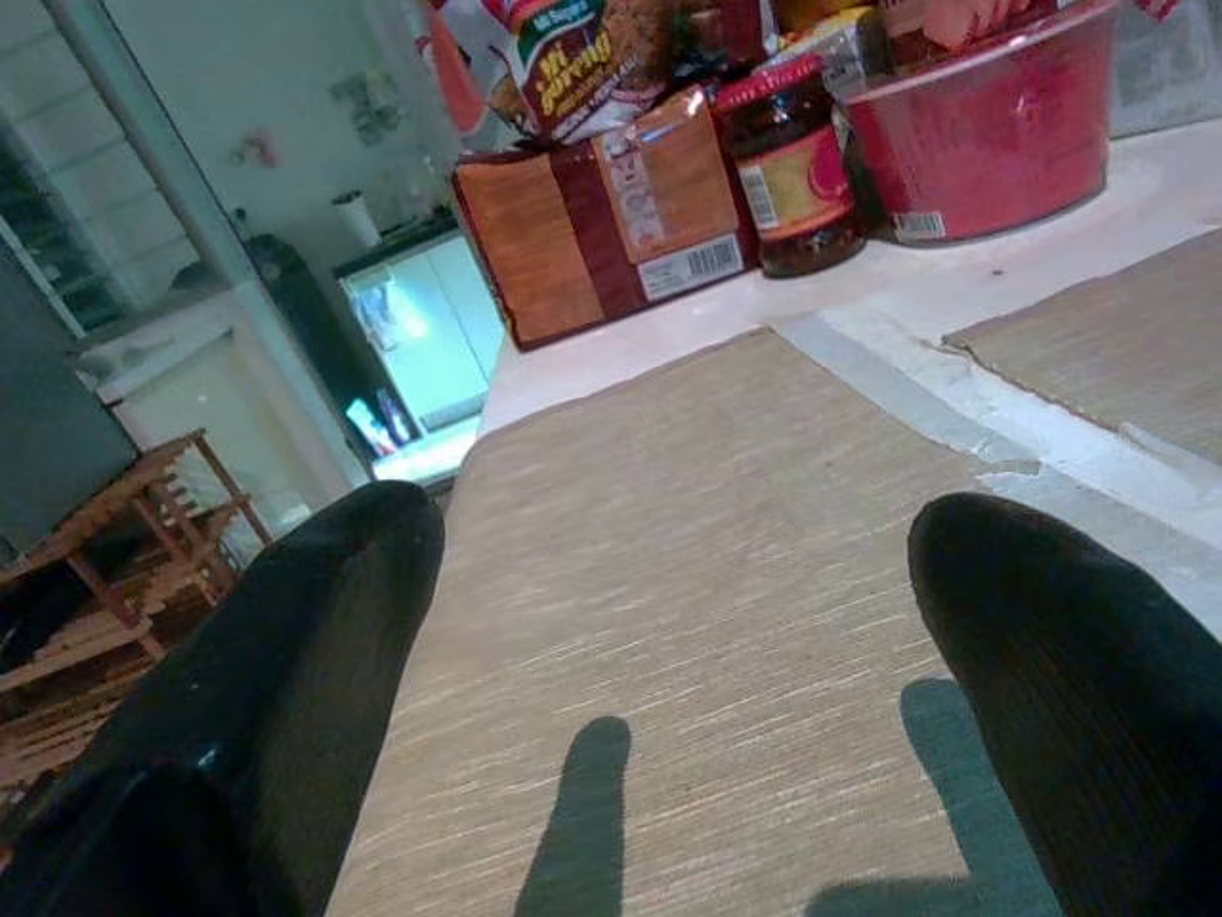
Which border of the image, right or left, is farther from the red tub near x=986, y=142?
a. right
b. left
b

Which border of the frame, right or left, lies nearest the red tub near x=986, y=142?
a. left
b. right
b

